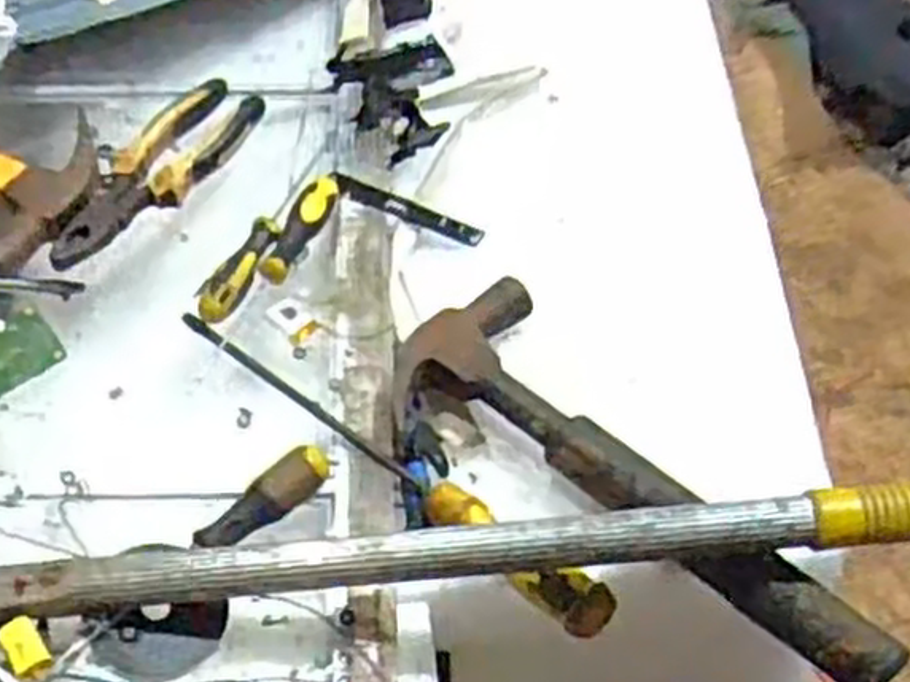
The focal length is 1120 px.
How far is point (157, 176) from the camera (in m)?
0.715
